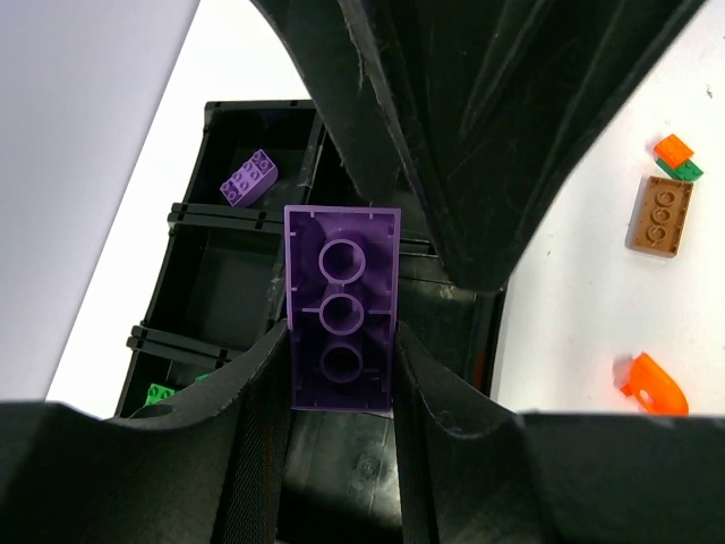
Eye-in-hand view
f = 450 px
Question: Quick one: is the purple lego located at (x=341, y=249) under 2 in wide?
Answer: yes

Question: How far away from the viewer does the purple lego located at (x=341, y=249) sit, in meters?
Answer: 0.133 m

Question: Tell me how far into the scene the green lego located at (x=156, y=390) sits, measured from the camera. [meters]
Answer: 0.441 m

